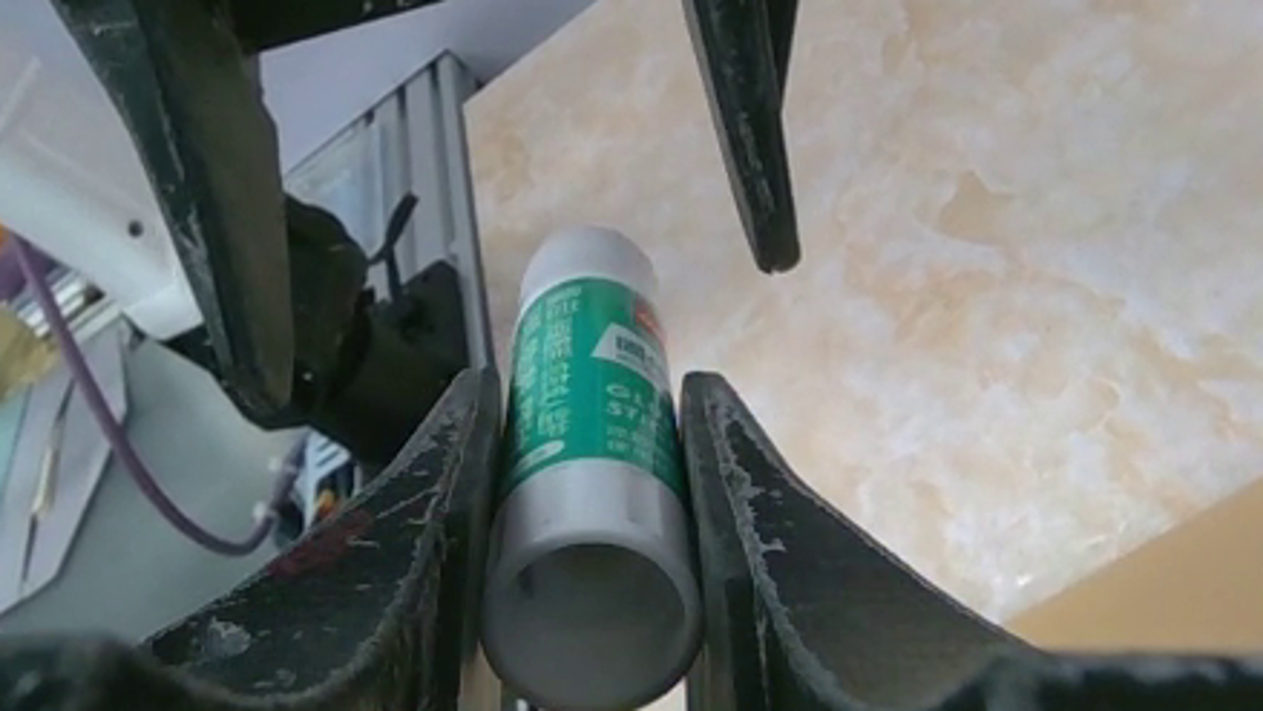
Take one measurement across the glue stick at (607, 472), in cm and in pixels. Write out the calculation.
Real size ≈ 1.5 cm
Endpoints: (504, 472), (683, 472)
Apparent size = 683 - 504 = 179 px
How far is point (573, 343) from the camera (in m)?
0.139
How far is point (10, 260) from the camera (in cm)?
101.8
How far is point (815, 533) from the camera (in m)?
0.093
